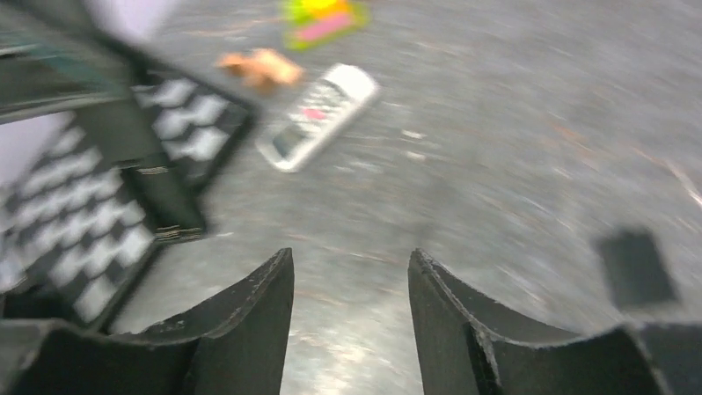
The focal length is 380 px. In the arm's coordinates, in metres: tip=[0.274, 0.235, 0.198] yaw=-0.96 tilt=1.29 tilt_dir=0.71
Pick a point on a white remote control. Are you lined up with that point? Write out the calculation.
White remote control: at (340, 94)
Where the gripper would land if lowered straight down: (430, 312)
Gap right in the image ≈ -0.077 m
Gap up in the image ≈ 0.231 m
Image right, in the arm's axes = (cos(yaw), sin(yaw)) = (cos(-0.96), sin(-0.96)) = (0.574, -0.819)
Image up, in the arm's axes = (-sin(yaw), cos(yaw)) = (0.819, 0.574)
Move = gap right × image right + gap up × image up = -0.077 × (0.574, -0.819) + 0.231 × (0.819, 0.574) = (0.145, 0.196) m
Target = tip + move = (0.274, 0.235) + (0.145, 0.196) = (0.419, 0.431) m
Length of the move = √(0.145² + 0.196²) = 0.244 m
Lined up (within 0.02 m)? 0.244 ≥ 0.02, so no
